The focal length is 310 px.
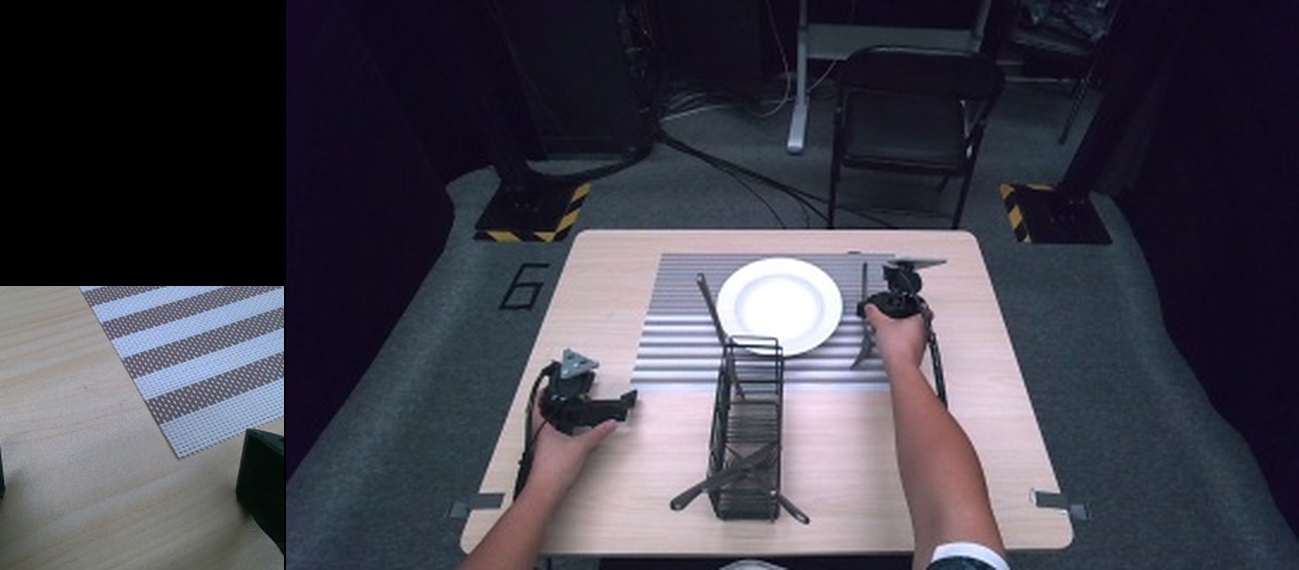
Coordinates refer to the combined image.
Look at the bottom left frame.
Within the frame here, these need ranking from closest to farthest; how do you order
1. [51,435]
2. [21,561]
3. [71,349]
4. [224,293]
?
[21,561], [51,435], [71,349], [224,293]

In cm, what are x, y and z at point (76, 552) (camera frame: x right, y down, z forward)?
(-2.0, 3.8, 9.1)

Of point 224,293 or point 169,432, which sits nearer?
point 169,432

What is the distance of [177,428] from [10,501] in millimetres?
65

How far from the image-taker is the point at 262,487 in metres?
0.086

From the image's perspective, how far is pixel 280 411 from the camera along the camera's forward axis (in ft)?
0.415

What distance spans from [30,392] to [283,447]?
0.289 ft

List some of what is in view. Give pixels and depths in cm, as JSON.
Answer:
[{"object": "placemat", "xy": [235, 341], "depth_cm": 14.2}]

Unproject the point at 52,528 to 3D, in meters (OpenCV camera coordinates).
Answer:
(-0.028, 0.032, 0.093)

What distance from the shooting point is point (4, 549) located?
0.088m

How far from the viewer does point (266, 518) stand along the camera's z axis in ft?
0.277

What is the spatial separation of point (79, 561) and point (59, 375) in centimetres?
7.1

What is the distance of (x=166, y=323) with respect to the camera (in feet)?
0.469

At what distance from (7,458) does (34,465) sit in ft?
0.033

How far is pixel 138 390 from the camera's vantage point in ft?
0.404

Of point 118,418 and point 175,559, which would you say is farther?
point 118,418

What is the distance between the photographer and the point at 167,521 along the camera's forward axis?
100 millimetres

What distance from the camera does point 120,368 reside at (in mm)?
127
